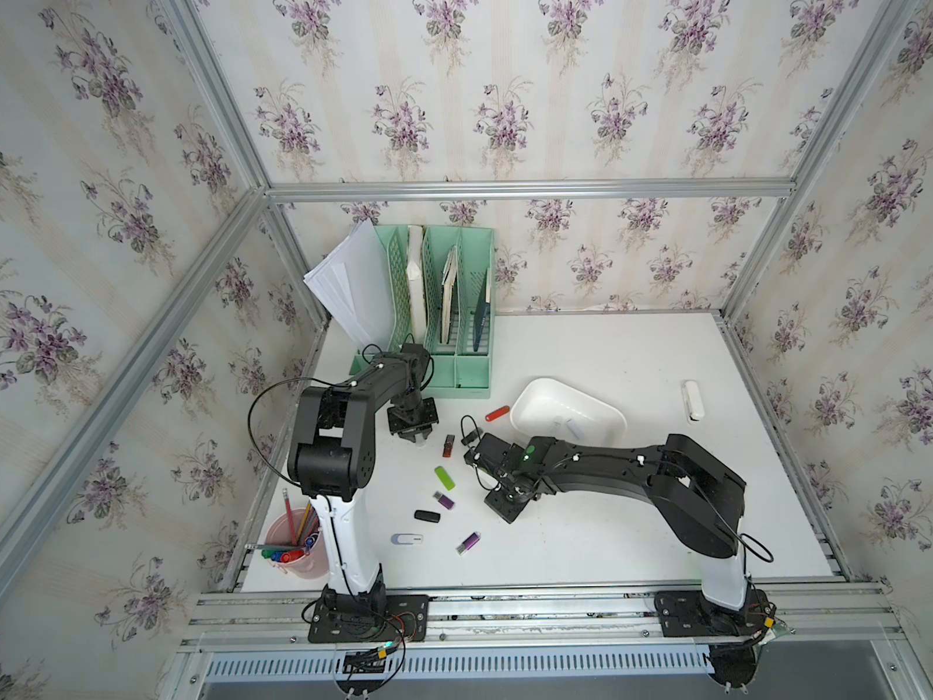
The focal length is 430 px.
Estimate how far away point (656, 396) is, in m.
1.05
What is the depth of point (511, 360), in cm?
113.2
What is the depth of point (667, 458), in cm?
52.2
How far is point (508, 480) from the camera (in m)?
0.73
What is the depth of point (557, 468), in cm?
60.0
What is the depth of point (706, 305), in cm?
127.5
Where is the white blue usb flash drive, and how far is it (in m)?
(574, 426), 0.994 m
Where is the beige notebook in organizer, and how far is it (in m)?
(446, 300), 1.032 m
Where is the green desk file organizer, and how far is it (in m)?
(440, 299), 1.028 m
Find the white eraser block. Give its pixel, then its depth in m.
(694, 398), 1.010 m
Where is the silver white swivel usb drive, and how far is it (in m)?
(413, 538), 0.831 m
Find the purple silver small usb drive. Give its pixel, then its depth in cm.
(445, 500), 88.5 cm
